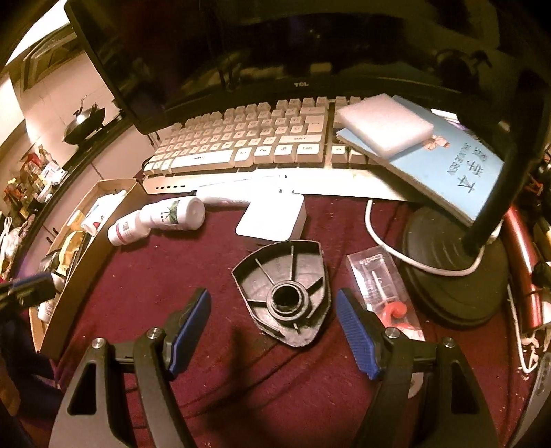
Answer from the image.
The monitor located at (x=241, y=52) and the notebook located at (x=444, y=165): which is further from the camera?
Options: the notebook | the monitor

the monitor

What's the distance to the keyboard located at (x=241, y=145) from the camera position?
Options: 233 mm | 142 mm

233 mm

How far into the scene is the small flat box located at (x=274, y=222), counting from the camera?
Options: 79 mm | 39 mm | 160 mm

160 mm

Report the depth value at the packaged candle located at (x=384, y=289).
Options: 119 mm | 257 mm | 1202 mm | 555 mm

119 mm

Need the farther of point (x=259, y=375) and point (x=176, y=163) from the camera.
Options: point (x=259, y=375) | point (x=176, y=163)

point (x=176, y=163)

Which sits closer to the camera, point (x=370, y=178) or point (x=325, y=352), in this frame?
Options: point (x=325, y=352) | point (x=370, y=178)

point (x=325, y=352)

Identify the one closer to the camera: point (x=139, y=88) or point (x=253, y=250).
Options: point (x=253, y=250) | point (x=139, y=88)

point (x=253, y=250)

